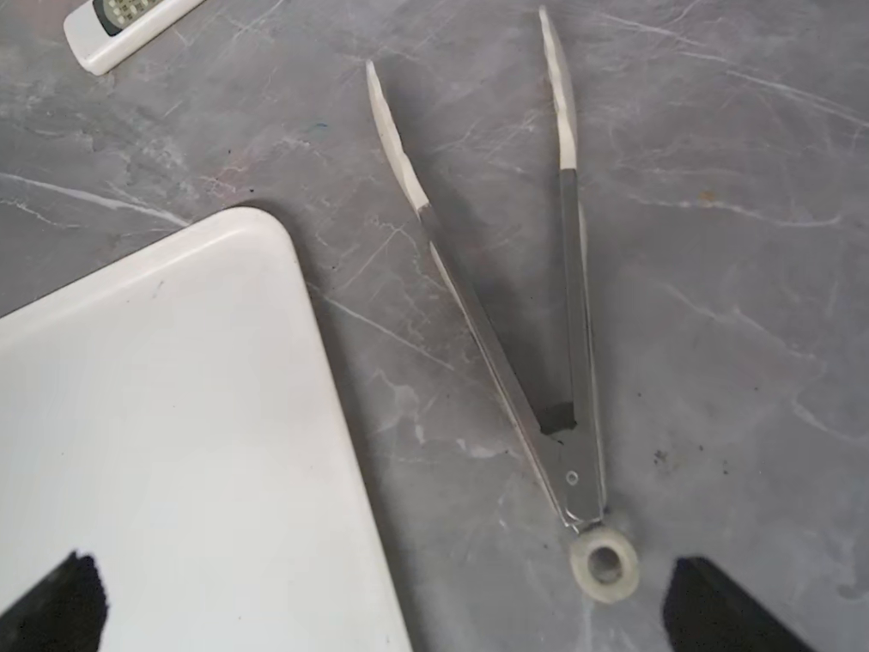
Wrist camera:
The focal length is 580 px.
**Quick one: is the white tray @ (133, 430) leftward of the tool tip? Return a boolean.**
true

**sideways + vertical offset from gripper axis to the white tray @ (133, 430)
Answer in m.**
left: 0.120 metres, down: 0.113 metres

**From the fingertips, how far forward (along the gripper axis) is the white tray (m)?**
0.160 metres

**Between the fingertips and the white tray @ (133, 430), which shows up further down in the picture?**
the fingertips

